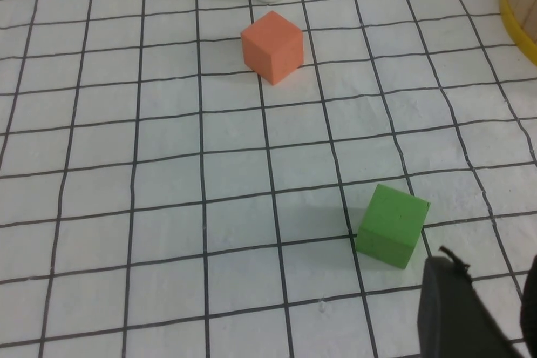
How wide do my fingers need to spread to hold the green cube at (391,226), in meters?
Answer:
0.034 meters.
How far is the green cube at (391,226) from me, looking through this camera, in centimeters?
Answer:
28.9 centimeters.
